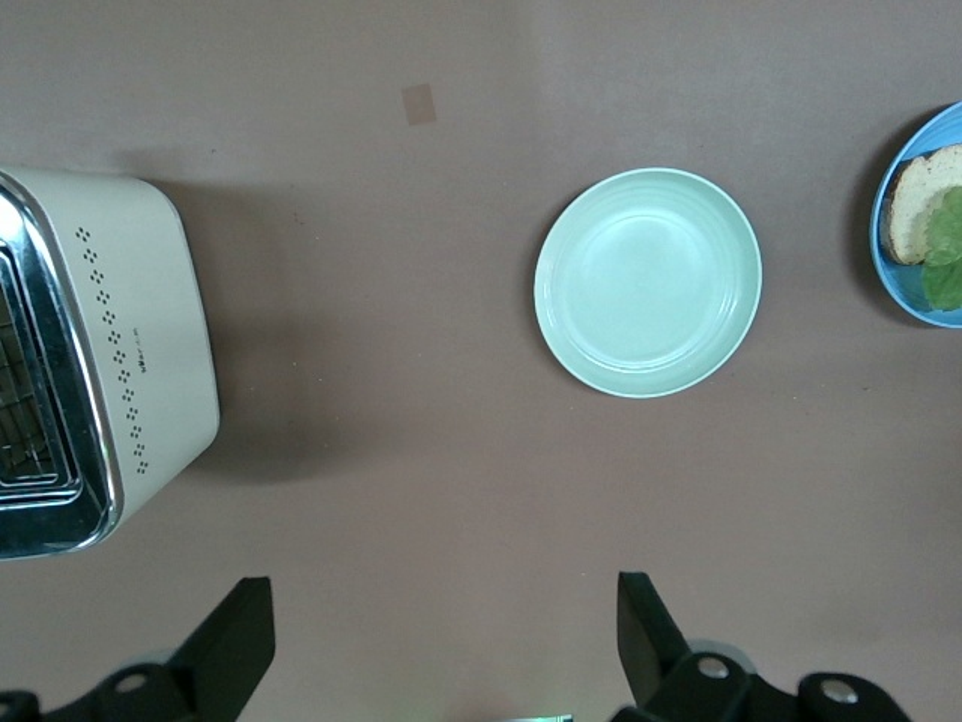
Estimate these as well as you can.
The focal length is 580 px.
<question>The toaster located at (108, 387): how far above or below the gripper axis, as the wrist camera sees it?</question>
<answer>Up 32 mm.</answer>
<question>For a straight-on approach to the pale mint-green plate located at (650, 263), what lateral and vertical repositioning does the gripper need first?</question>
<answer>Right 155 mm, then up 123 mm.</answer>
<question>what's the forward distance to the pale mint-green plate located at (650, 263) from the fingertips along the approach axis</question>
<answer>363 mm.</answer>
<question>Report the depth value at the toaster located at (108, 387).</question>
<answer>369 mm.</answer>
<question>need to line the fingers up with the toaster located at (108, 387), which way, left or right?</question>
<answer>Left.</answer>
